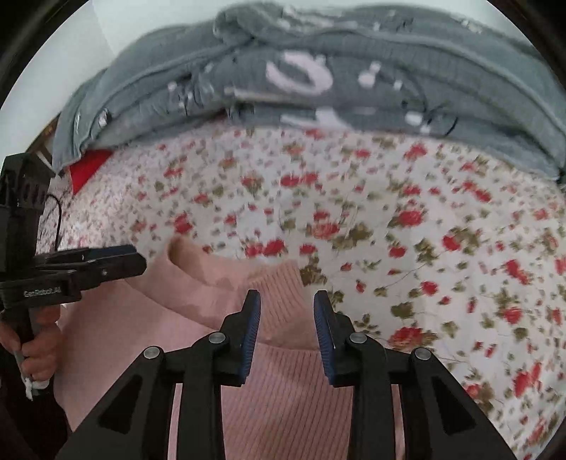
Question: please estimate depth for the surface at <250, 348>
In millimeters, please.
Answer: That's 82 millimeters.

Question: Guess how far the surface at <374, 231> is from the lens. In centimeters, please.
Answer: 17.6 centimeters from the camera.

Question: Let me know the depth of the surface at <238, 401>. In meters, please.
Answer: 0.108 meters, roughly.

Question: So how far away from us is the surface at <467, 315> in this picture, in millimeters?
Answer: Looks like 111 millimeters.

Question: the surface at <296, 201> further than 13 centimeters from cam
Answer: Yes.

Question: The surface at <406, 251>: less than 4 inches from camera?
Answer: No.

